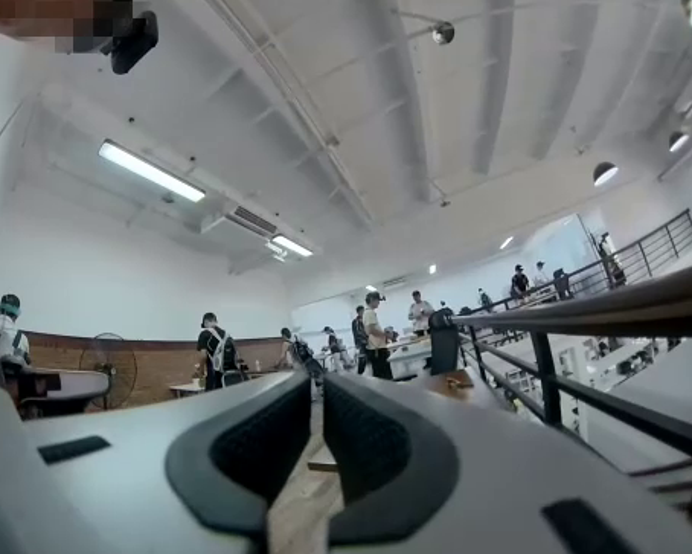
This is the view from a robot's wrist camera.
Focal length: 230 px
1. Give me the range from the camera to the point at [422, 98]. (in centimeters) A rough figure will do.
223
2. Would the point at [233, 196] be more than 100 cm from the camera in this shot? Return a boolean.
True
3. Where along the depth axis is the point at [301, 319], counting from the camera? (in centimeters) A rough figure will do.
542
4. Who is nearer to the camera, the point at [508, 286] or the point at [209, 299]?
point at [209, 299]
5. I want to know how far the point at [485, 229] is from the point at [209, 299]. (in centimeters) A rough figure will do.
542
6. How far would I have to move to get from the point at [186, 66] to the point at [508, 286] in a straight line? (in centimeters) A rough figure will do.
681
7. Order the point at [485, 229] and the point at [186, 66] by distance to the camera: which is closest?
point at [186, 66]
